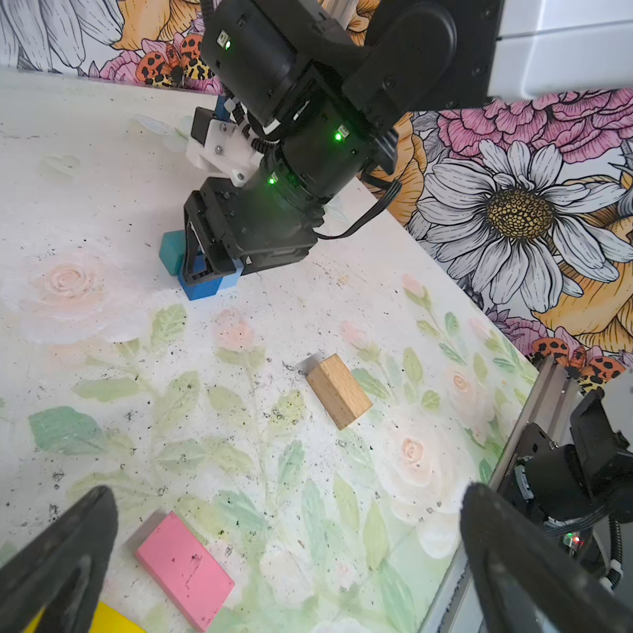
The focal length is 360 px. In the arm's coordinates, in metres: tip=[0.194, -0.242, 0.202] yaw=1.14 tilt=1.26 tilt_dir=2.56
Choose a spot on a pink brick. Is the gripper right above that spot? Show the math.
Pink brick: pixel (172, 555)
Where the gripper would land: (157, 601)
Offset right in the picture ~ 0.002 m
Offset up in the picture ~ 0.021 m
Picture right, in the arm's axes = (cos(yaw), sin(yaw)) = (cos(1.14), sin(1.14)) = (0.418, 0.909)
Picture up, in the arm's axes = (-sin(yaw), cos(yaw)) = (-0.909, 0.418)
Move = offset right * picture right + offset up * picture up = 0.002 * (0.418, 0.909) + 0.021 * (-0.909, 0.418) = (-0.018, 0.011) m
Target = tip + move = (0.194, -0.242) + (-0.018, 0.011) = (0.176, -0.231) m
Length of the move = sqrt((-0.018)**2 + 0.011**2) = 0.021 m
Lined up (within 0.02 m)? 0.021 >= 0.02, so no
